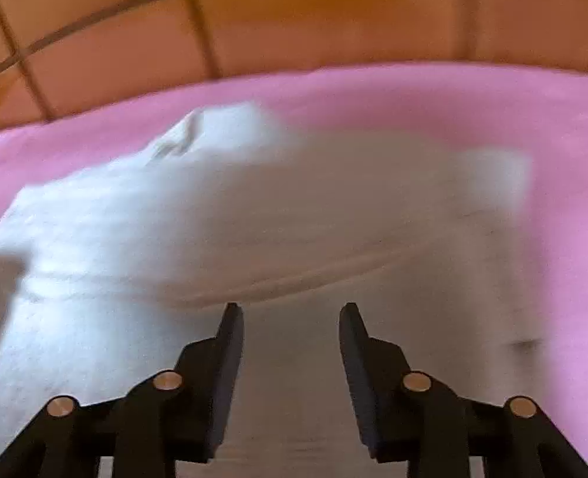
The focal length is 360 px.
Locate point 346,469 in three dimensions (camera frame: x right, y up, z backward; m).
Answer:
(0.023, -0.101, -0.134)

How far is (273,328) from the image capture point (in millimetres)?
186

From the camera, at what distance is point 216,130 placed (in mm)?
307

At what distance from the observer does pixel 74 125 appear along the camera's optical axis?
474 mm

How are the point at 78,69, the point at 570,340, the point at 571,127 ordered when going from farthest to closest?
1. the point at 78,69
2. the point at 571,127
3. the point at 570,340

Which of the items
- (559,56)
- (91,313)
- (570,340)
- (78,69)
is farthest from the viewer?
(78,69)

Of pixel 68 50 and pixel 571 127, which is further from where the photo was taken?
pixel 68 50

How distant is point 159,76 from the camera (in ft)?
1.62

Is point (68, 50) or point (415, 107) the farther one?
point (68, 50)

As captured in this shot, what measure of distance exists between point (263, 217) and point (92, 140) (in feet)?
1.12

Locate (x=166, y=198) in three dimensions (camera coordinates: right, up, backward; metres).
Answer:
(-0.095, 0.030, -0.259)

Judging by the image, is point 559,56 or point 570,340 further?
point 559,56

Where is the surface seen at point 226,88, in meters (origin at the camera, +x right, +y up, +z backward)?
(-0.089, 0.198, -0.444)

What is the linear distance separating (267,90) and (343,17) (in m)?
0.15

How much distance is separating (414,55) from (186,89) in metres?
0.33

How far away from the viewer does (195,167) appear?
27.8 centimetres

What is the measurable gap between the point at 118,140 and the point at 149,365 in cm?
33.3

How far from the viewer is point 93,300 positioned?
0.675 ft

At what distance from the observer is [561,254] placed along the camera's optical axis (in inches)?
7.90

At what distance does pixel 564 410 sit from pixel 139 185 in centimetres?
33.6

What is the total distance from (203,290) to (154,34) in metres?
0.43

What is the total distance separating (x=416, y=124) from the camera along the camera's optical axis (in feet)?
1.06

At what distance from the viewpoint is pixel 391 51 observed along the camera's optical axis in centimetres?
43.7
